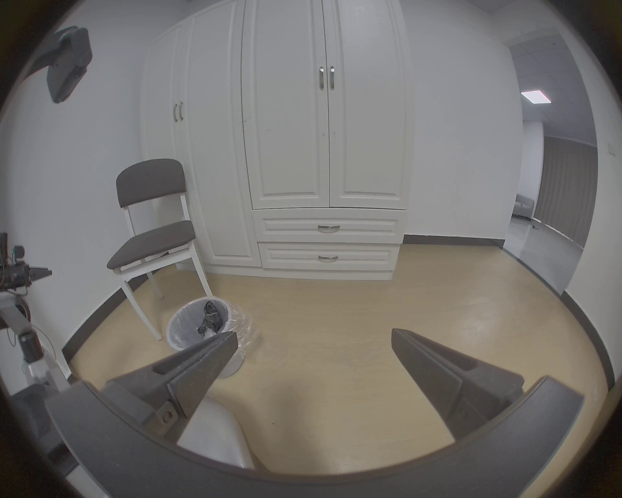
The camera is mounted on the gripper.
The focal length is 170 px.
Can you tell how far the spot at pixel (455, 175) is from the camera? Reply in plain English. Roughly 107.1 centimeters.
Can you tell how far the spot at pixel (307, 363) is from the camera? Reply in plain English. Roughly 55.6 centimeters.
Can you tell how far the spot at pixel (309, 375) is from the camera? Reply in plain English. Roughly 51.5 centimeters.
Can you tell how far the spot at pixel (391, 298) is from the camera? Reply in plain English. Roughly 84.1 centimeters.
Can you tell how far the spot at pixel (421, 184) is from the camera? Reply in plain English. Roughly 116.6 centimeters.
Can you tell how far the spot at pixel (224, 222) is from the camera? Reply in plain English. Roughly 89.3 centimeters.
